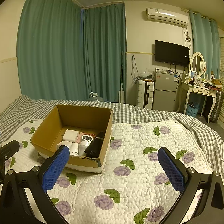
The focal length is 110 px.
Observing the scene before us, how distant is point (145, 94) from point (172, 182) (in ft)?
5.863

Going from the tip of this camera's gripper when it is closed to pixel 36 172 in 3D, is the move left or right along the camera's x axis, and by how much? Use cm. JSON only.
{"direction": "left", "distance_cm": 6.0}

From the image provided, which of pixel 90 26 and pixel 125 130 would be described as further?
pixel 90 26

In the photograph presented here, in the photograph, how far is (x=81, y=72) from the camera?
212.6 centimetres

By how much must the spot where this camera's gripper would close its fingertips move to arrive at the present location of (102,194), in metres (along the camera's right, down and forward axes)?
(-0.030, 0.170, 0.082)

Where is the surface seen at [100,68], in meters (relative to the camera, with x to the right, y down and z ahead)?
(-0.246, -0.955, 2.192)

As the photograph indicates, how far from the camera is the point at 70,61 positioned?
165.9 cm

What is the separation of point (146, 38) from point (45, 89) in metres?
2.011

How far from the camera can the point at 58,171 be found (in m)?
0.077

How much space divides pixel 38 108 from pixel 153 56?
6.783 feet

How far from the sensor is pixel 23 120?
1.403ft

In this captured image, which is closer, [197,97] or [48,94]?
[48,94]

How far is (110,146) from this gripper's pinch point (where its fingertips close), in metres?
0.250

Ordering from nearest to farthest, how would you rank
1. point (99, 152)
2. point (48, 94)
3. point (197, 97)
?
point (99, 152) < point (48, 94) < point (197, 97)

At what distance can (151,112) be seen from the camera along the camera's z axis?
0.542 m

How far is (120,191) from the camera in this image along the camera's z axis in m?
0.218

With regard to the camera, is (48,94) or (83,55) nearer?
(48,94)

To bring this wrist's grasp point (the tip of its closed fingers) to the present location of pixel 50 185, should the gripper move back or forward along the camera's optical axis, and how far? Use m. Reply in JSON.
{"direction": "back", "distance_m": 0.070}

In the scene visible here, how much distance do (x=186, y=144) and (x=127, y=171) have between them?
227mm

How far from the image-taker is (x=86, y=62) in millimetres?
2144

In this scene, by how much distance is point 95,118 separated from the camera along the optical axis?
15.28 inches

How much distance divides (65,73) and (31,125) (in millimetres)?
1420

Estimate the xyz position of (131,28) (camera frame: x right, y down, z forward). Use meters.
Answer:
(0.395, -1.718, 1.654)

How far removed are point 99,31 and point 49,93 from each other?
5.618 feet

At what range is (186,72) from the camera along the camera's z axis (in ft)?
5.558

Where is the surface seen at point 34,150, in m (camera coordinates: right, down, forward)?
(-0.301, 0.146, 0.312)

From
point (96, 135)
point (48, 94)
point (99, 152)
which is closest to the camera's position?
point (99, 152)
